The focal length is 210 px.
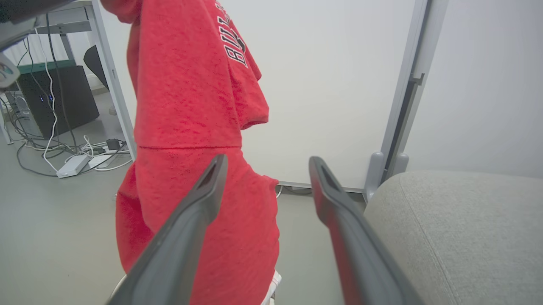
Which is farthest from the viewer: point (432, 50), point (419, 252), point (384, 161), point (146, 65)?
point (384, 161)

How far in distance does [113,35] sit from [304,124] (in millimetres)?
724

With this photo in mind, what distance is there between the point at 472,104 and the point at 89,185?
5.048ft

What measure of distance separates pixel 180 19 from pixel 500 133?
35.70 inches

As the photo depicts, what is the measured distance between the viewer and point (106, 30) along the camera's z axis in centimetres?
68.6

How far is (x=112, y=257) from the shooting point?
24.77 inches

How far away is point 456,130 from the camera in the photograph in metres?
0.63

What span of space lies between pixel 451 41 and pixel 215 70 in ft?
2.30

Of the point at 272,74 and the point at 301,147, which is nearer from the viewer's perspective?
the point at 272,74

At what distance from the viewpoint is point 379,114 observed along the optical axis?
2.145 feet

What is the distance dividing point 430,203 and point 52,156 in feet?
6.03

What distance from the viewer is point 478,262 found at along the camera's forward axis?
0.23 meters

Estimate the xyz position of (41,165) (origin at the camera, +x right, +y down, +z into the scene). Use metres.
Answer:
(-1.327, 0.085, 1.137)

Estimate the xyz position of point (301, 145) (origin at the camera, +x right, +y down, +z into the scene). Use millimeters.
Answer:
(114, -19, 752)

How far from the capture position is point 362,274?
2.14 inches

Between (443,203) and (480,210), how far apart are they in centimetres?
4.6

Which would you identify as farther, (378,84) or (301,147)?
(301,147)

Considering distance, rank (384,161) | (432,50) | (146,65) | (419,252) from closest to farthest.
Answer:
(146,65)
(419,252)
(432,50)
(384,161)

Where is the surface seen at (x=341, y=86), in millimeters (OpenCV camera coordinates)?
(220, -198, 636)

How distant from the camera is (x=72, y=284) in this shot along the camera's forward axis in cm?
55.2

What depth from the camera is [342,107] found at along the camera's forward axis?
66.6cm

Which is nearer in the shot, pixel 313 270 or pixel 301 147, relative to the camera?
pixel 313 270

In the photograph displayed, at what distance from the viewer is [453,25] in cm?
51.2
